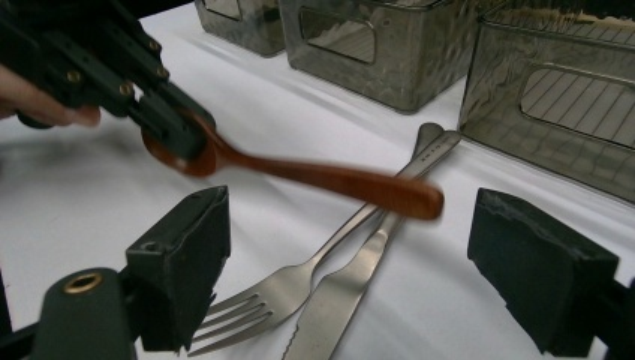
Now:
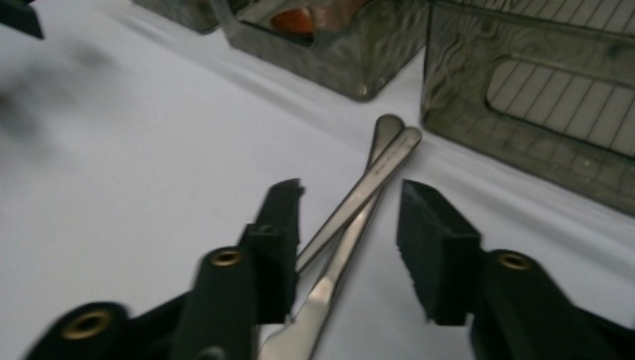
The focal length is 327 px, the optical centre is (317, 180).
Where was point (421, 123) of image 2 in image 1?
[459, 131]
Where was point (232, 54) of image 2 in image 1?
[292, 73]
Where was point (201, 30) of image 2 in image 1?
[265, 54]
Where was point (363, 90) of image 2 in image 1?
[409, 103]
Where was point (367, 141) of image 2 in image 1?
[411, 141]
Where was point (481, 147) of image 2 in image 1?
[512, 151]
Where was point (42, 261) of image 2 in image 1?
[116, 208]
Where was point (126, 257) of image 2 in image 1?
hidden
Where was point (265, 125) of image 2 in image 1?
[321, 124]
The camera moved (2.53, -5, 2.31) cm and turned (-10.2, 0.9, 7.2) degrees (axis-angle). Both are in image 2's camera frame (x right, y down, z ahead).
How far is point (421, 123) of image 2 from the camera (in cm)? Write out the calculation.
Match in image 1: (459, 131)
Lens distortion: small
Without the rotation = (459, 131) rotated by (10.2, -0.9, -7.2) degrees = (448, 52)
Disparity in y = 52 - 123 = -71 px
Pixels from centre = 52 - 180 = -128 px
Depth = (focal length * move down - pixels from centre * move ahead) / disparity = (327 * (-5) - (-128) * 2.31) / (-71) = (-1635 - (-295.68)) / (-71) = -1339.32 / (-71) = 18.9 cm
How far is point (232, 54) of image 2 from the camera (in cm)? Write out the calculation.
Match in image 1: (292, 73)
Lens distortion: small
Without the rotation = (292, 73) rotated by (10.2, -0.9, -7.2) degrees = (267, 8)
Disparity in y = 8 - 54 = -46 px
Pixels from centre = 8 - 180 = -172 px
Depth = (focal length * move down - pixels from centre * move ahead) / disparity = (327 * (-5) - (-172) * 2.31) / (-46) = (-1635 - (-397.32)) / (-46) = -1237.68 / (-46) = 26.9 cm
